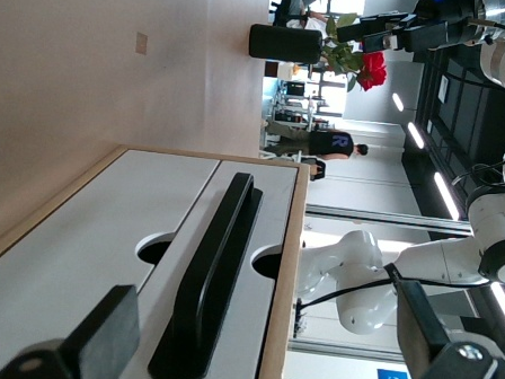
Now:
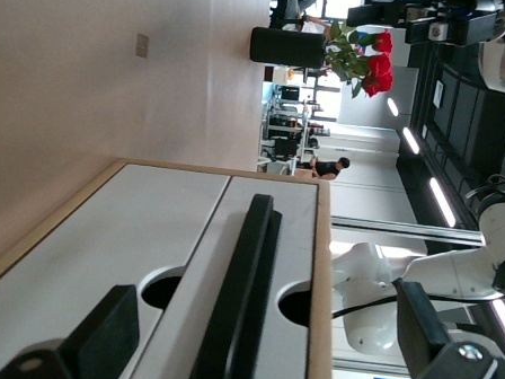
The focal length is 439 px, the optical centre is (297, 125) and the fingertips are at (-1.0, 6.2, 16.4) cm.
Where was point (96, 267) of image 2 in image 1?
[99, 233]
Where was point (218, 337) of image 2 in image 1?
[194, 278]
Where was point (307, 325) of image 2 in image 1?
[275, 278]
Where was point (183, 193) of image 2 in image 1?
[176, 174]
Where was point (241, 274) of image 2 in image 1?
[217, 234]
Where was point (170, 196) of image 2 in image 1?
[165, 177]
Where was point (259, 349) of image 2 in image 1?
[232, 293]
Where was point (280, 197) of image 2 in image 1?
[262, 178]
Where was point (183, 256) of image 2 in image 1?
[173, 225]
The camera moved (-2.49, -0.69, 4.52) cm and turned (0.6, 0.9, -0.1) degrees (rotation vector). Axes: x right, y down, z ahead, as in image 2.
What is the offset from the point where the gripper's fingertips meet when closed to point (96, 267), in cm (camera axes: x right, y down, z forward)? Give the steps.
Same point in image 1: (99, 233)
Lens distortion: small
Corrected for the turn = (99, 233) rotated by (-0.6, -0.9, 0.1) degrees = (90, 238)
Parallax in y = 238 − 267 = -29 px
Pixels from centre = 238 − 125 = 113 px
Depth = (focal length × move down − pixels from centre × move ahead) ÷ parallax = (439 × (-0.69) − 113 × 4.52) ÷ (-29) = (-302.91 − 510.76) ÷ (-29) = -813.67 ÷ (-29) = 28.1 cm
Right of the camera ≈ -13.0 cm
Down from the camera ≈ 9.2 cm
From the fingertips = (right, down, depth) − fingertips = (-13.0, 9.2, 28.1) − (-1.0, 6.2, 16.4) = (-12.0, 3.0, 11.7) cm
Is that point where the fingertips would close? no
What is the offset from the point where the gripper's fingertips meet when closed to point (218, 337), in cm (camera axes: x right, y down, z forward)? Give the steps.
Same point in image 1: (194, 278)
Lens distortion: small
Corrected for the turn = (194, 278) rotated by (-0.6, -0.9, 0.1) degrees = (186, 284)
Parallax in y = 284 − 337 = -53 px
Pixels from centre = 284 − 125 = 159 px
Depth = (focal length × move down − pixels from centre × move ahead) ÷ parallax = (439 × (-0.69) − 159 × 4.52) ÷ (-53) = (-302.91 − 718.68) ÷ (-53) = -1021.59 ÷ (-53) = 19.3 cm
Right of the camera = (x − centre x) × depth ÷ focal length = (218 − 297) × 19.3 ÷ 439 = -3.5 cm
Down from the camera = (y − centre y) × depth ÷ focal length = (337 − 125) × 19.3 ÷ 439 = 9.3 cm
From the fingertips = (right, down, depth) − fingertips = (-3.5, 9.3, 19.3) − (-1.0, 6.2, 16.4) = (-2.5, 3.1, 2.9) cm
Is that point where the fingertips would close? no
